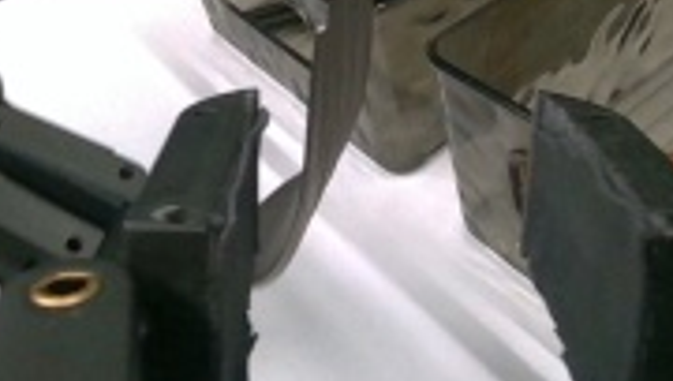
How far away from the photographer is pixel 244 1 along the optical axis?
336mm

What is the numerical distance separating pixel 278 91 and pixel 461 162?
0.12 metres

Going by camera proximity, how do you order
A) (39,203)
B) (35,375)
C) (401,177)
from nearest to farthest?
1. (35,375)
2. (39,203)
3. (401,177)

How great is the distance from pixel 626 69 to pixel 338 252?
0.12m

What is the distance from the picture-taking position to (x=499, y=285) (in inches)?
10.20

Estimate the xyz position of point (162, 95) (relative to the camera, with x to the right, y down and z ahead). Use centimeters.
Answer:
(-7.9, -4.4, 36.7)

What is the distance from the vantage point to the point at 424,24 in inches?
10.30

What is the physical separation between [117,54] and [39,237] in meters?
0.27

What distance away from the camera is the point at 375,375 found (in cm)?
24.9

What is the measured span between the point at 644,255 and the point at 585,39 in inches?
8.33

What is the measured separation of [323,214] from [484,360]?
81 mm

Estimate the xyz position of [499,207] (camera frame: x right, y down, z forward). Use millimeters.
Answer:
(48, 4, 246)

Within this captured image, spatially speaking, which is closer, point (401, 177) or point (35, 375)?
point (35, 375)

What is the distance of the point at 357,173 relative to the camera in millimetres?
305

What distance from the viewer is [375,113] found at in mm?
284

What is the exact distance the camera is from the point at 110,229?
0.15 metres

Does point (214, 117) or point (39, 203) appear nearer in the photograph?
point (214, 117)

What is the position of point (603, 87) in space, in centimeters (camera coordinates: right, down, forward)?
(9.6, -3.7, 29.2)

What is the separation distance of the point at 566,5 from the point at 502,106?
0.07m

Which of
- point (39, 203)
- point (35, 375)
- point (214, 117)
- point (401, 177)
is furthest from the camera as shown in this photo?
point (401, 177)

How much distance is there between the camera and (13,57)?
1.377 ft

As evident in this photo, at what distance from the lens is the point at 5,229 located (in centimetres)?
14.2
